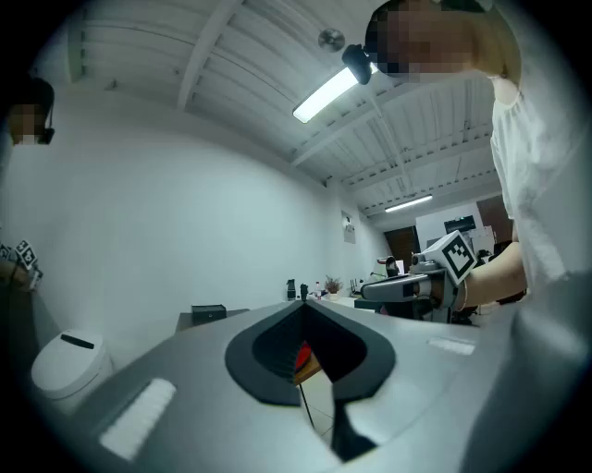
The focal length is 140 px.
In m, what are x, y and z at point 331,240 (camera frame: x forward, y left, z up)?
(2.210, -0.545, -0.098)

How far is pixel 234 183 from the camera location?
1292 mm

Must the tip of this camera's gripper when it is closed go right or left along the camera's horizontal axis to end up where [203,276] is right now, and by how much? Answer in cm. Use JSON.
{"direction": "left", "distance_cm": 75.8}

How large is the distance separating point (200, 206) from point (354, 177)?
8.497ft

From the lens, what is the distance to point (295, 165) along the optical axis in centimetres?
197.8

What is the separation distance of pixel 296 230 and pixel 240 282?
92.4cm

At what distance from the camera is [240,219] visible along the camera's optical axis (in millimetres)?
1287

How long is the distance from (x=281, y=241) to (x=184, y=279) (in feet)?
3.357

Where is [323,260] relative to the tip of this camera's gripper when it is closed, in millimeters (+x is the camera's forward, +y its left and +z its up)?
(1939, -374, -343)

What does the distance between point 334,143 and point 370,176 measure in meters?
1.160

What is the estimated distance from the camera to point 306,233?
190.8 centimetres

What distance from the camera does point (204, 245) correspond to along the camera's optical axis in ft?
3.346

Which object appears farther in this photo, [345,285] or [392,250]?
[392,250]

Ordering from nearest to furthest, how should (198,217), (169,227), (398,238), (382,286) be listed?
(382,286)
(169,227)
(198,217)
(398,238)

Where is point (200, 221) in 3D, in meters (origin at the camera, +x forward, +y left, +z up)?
(1.021, 0.811, 0.112)

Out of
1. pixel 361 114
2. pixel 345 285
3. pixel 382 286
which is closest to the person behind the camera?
pixel 382 286

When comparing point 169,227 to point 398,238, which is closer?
point 169,227

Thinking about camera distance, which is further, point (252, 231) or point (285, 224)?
point (285, 224)

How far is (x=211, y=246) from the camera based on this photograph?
105.7cm

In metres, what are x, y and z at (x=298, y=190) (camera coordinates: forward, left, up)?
(1.966, -0.007, 0.638)

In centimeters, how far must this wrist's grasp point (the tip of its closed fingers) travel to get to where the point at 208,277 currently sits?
118.5

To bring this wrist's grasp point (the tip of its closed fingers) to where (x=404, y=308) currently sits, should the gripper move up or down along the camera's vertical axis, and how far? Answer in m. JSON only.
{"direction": "down", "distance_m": 0.066}

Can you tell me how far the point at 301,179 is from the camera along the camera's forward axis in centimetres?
207.1

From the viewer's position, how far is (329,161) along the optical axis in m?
2.119

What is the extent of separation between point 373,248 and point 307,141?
315.1 centimetres

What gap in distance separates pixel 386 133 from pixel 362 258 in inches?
85.76

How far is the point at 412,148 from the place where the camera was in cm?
162.7
